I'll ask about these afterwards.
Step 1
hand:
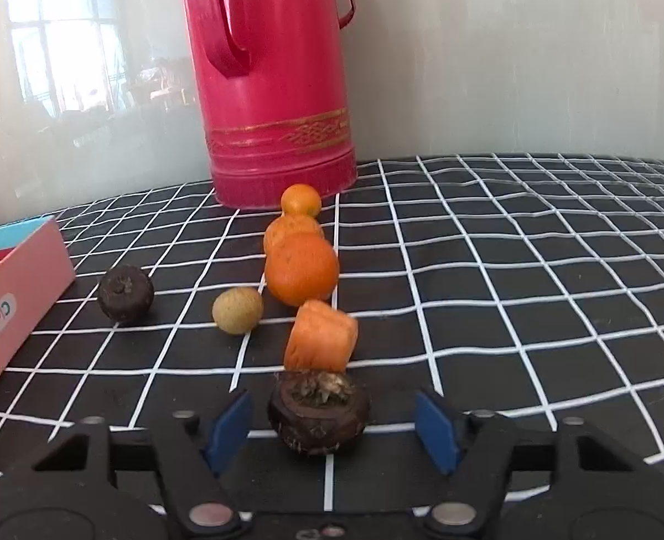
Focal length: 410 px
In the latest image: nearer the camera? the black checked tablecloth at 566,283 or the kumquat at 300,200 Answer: The black checked tablecloth
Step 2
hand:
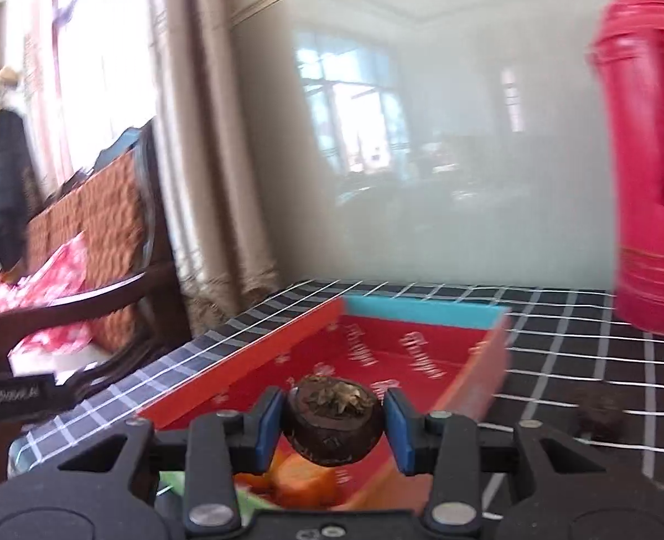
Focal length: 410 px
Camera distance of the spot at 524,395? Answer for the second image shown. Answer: 274 millimetres
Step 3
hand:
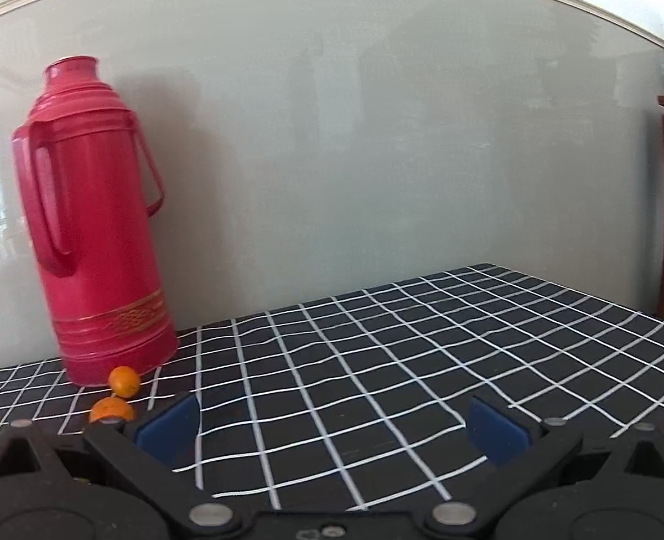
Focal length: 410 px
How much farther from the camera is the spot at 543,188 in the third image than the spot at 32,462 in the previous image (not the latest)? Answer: 409 millimetres
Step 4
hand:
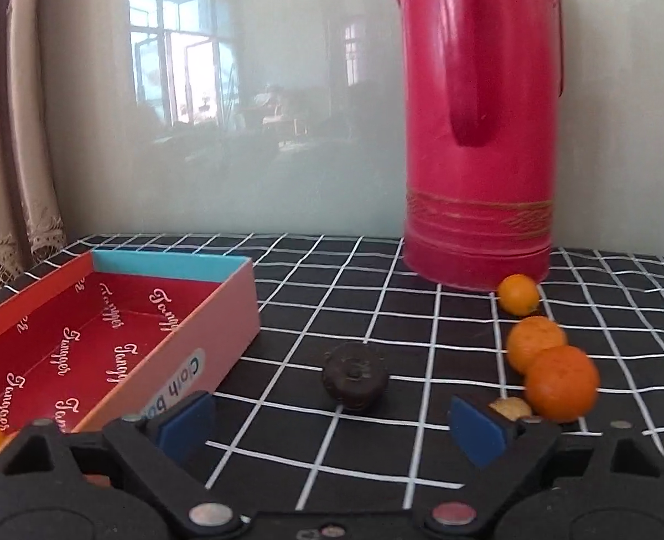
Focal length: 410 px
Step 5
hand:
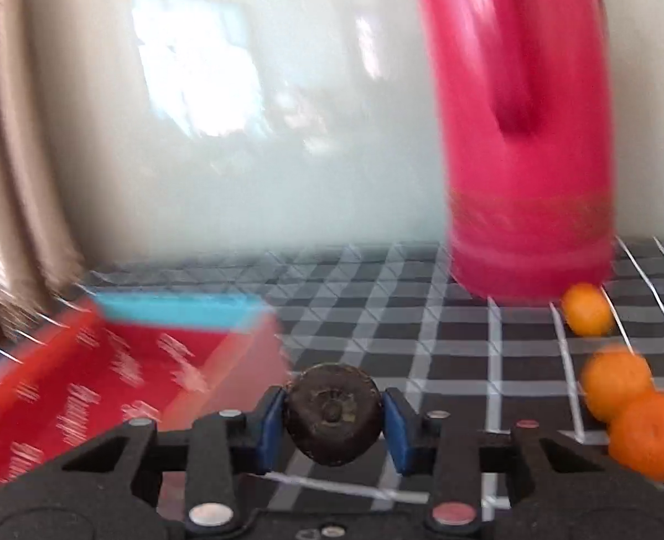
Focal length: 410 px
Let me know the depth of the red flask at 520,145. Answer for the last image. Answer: 240 millimetres
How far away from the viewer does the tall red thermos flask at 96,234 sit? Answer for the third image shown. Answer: 355 millimetres
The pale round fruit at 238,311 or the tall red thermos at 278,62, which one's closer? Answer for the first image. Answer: The pale round fruit
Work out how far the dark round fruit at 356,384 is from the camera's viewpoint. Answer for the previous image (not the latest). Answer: 209 millimetres
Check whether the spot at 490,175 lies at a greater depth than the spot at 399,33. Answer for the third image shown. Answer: Yes
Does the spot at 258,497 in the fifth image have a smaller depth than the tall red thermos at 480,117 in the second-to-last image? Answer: Yes
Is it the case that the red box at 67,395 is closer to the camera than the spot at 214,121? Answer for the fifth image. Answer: Yes
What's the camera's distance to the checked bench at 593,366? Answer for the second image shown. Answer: 282 millimetres
